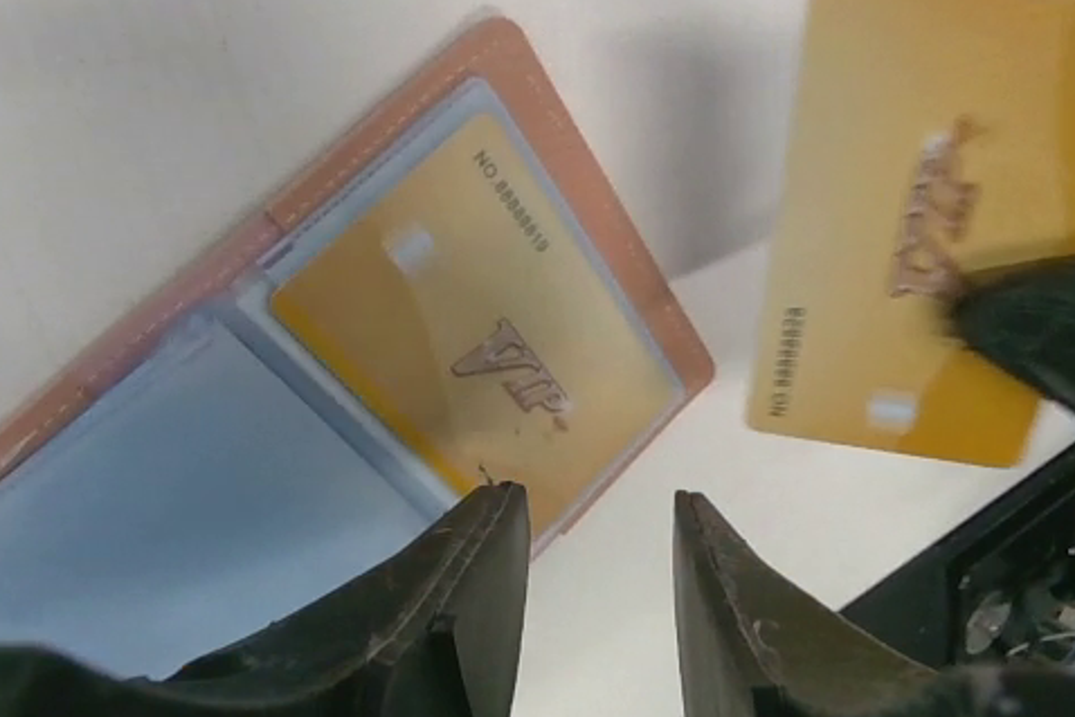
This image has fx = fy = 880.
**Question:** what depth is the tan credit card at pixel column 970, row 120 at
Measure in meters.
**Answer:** 0.135 m.

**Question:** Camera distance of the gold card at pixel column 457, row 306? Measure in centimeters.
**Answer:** 17.8 cm.

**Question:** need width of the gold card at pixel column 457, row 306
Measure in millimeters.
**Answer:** 55 mm.

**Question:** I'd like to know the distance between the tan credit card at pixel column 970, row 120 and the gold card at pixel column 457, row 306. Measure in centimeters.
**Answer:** 10.0 cm.

